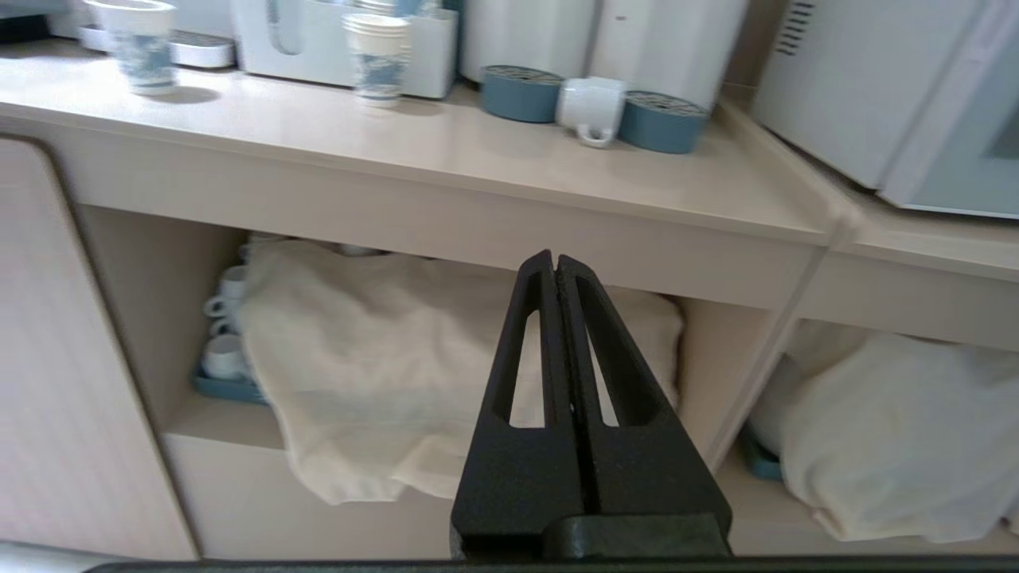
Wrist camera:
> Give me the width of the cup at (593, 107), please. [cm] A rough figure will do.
In reality, the cup at (593, 107) is 8 centimeters wide.
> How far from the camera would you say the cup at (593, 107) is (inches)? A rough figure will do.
In this image, the depth of the cup at (593, 107) is roughly 25 inches.
